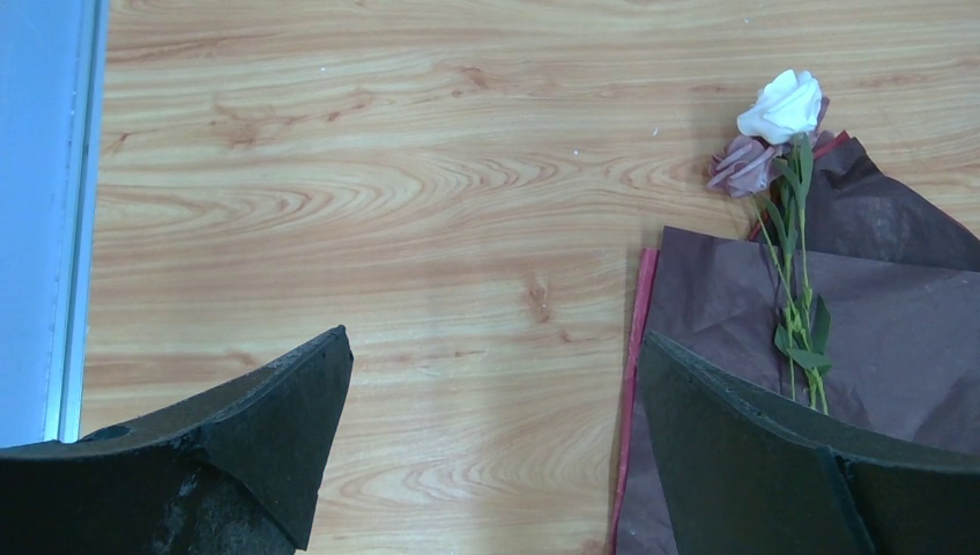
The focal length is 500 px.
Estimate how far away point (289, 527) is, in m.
0.10
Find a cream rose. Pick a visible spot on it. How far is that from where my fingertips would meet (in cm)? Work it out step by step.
Where the fingertips would meet: pixel (494, 341), depth: about 14.9 cm
Cream rose: pixel (784, 112), depth: about 31.6 cm
Forward = object depth - fingertip depth = 31.6 - 14.9 = 16.7 cm
Right of the fingertips: about 18.3 cm
Down from the fingertips: about -12.6 cm
Total distance = sqrt(forward^2 + right^2 + down^2) = sqrt(16.7^2 + 18.3^2 + (-12.6)^2) = 27.8 cm
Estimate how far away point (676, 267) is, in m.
0.35
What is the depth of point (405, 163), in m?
0.38
